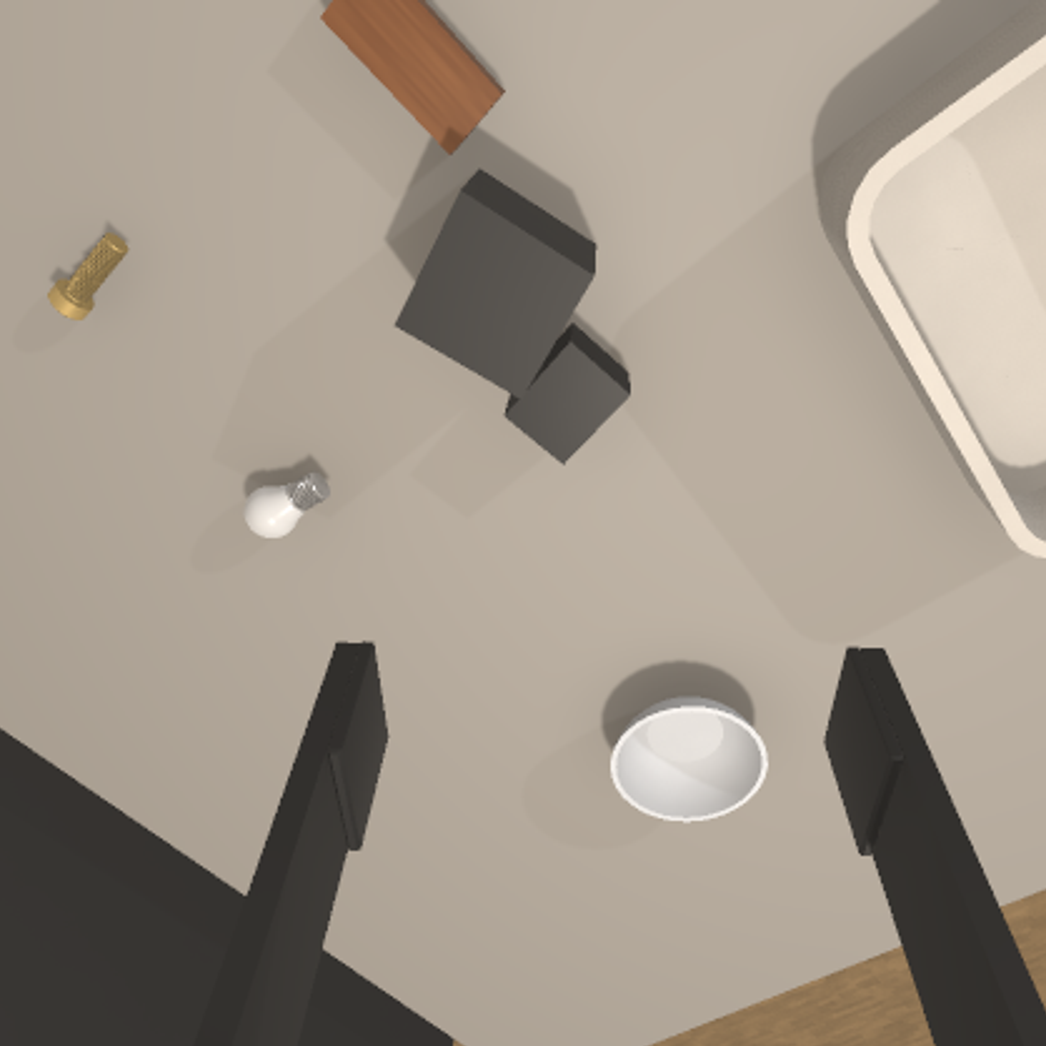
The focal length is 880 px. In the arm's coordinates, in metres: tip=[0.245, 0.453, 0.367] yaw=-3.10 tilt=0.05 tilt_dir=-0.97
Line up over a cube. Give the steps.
Cube: pixel (499, 284)
Where the gripper would land: (608, 247)
Offset right in the image ~ -0.038 m
Offset up in the image ~ -0.002 m
Image right, in the arm's axes = (cos(yaw), sin(yaw)) = (cos(-3.10), sin(-3.10)) = (-0.999, -0.042)
Image up, in the arm's axes = (-sin(yaw), cos(yaw)) = (0.042, -0.999)
Move = offset right * image right + offset up * image up = -0.038 * (-0.999, -0.042) + (-0.002) * (0.042, -0.999) = (0.038, 0.004) m
New position = tip + move = (0.245, 0.453) + (0.038, 0.004) = (0.283, 0.457) m
Length of the move = sqrt(0.038**2 + 0.004**2) = 0.038 m
Lined up before the move (within 0.02 m)? 0.038 >= 0.02, so no
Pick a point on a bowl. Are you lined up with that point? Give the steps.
Bowl: pixel (689, 759)
Where the gripper would land: (608, 247)
Offset right in the image ~ 0.054 m
Offset up in the image ~ -0.273 m
Image right, in the arm's axes = (cos(yaw), sin(yaw)) = (cos(-3.10), sin(-3.10)) = (-0.999, -0.042)
Image up, in the arm's axes = (-sin(yaw), cos(yaw)) = (0.042, -0.999)
Move = offset right * image right + offset up * image up = 0.054 * (-0.999, -0.042) + (-0.273) * (0.042, -0.999) = (-0.065, 0.270) m
New position = tip + move = (0.245, 0.453) + (-0.065, 0.270) = (0.180, 0.723) m
Length of the move = sqrt((-0.065)**2 + 0.270**2) = 0.278 m
Lined up (within 0.02 m)? 0.278 >= 0.02, so no
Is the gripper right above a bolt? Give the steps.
Bolt: pixel (88, 279)
Where the gripper would land: (608, 247)
Offset right in the image ~ -0.210 m
Offset up in the image ~ -0.013 m
Image right, in the arm's axes = (cos(yaw), sin(yaw)) = (cos(-3.10), sin(-3.10)) = (-0.999, -0.042)
Image up, in the arm's axes = (-sin(yaw), cos(yaw)) = (0.042, -0.999)
Move = offset right * image right + offset up * image up = -0.210 * (-0.999, -0.042) + (-0.013) * (0.042, -0.999) = (0.209, 0.022) m
New position = tip + move = (0.245, 0.453) + (0.209, 0.022) = (0.454, 0.475) m
Length of the move = sqrt(0.209**2 + 0.022**2) = 0.210 m
Lined up (within 0.02 m)? 0.210 >= 0.02, so no
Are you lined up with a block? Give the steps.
Block: pixel (569, 394)
Where the gripper would land: (608, 247)
Offset right in the image ~ -0.014 m
Offset up in the image ~ -0.051 m
Image right, in the arm's axes = (cos(yaw), sin(yaw)) = (cos(-3.10), sin(-3.10)) = (-0.999, -0.042)
Image up, in the arm's axes = (-sin(yaw), cos(yaw)) = (0.042, -0.999)
Move = offset right * image right + offset up * image up = -0.014 * (-0.999, -0.042) + (-0.051) * (0.042, -0.999) = (0.012, 0.052) m
New position = tip + move = (0.245, 0.453) + (0.012, 0.052) = (0.257, 0.505) m
Length of the move = sqrt(0.012**2 + 0.052**2) = 0.053 m
Lined up (within 0.02 m)? 0.053 >= 0.02, so no
